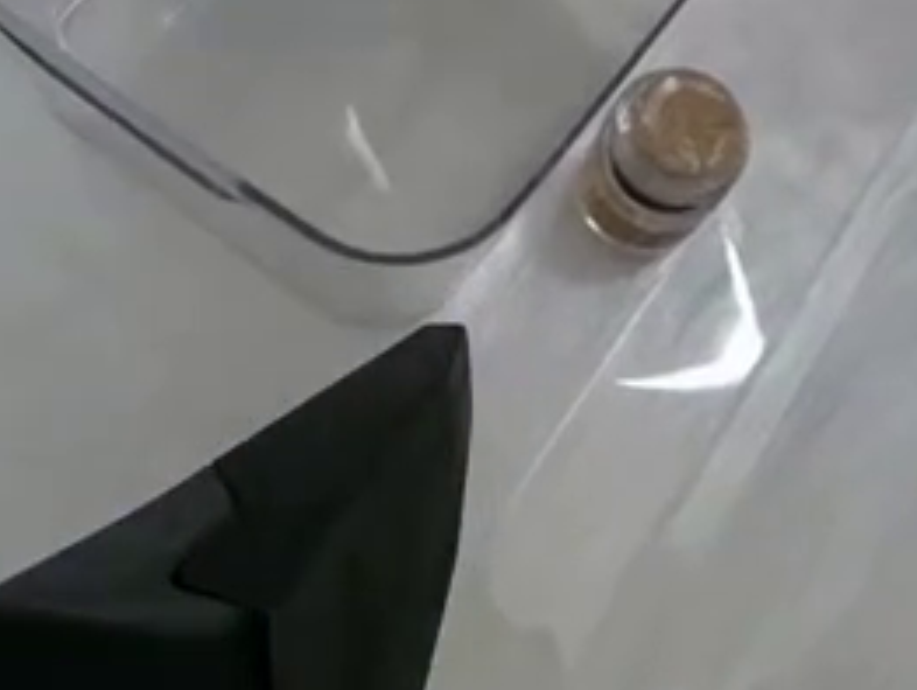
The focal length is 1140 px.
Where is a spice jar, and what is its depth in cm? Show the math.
Pixel: (670, 152)
Edge pixels: (604, 130), (726, 191)
Size in the image = √((726 − 604)² + (191 − 130)²) = 136 px
Physical size ≈ 3.8 cm
Distance from the camera = focal length × physical size ÷ size in the image = 1140 × 3.8 ÷ 136 = 31.9 cm
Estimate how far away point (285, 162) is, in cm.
34.2
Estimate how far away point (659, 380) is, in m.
0.344
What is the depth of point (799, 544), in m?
0.335
